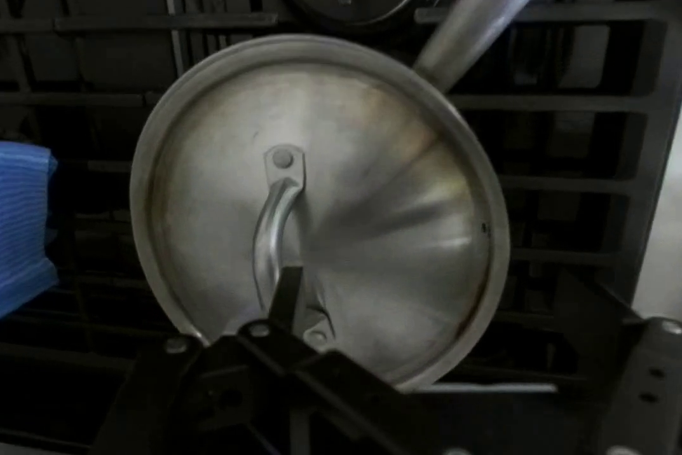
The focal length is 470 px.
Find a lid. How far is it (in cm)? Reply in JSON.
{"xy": [302, 137], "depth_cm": 21.4}
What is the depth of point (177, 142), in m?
0.237
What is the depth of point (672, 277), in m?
0.343
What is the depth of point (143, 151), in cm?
24.0
